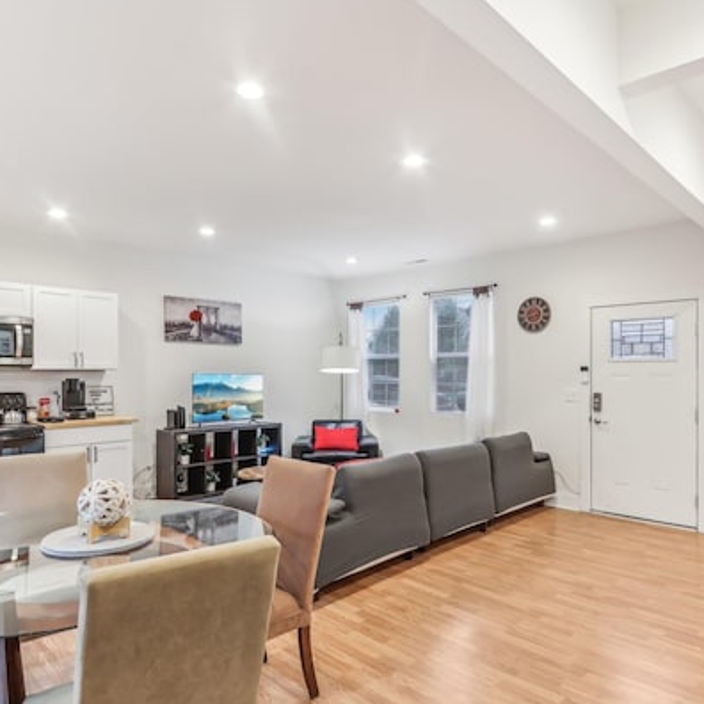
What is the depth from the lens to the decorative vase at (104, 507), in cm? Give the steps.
Edges: (101, 479), (101, 540)
Physical span across the view ~ 22.9 cm
Span in pixels = 540 - 479 = 61 px
Focal length ~ 560 px
Depth = focal length * physical span / span in pixels = 560 * 22.9 / 61 = 210.2 cm
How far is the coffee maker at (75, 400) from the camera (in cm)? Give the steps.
Edges: (77, 377), (77, 419)
Physical span across the view ~ 37.2 cm
Span in pixels = 419 - 377 = 42 px
Depth = focal length * physical span / span in pixels = 560 * 37.2 / 42 = 496.0 cm
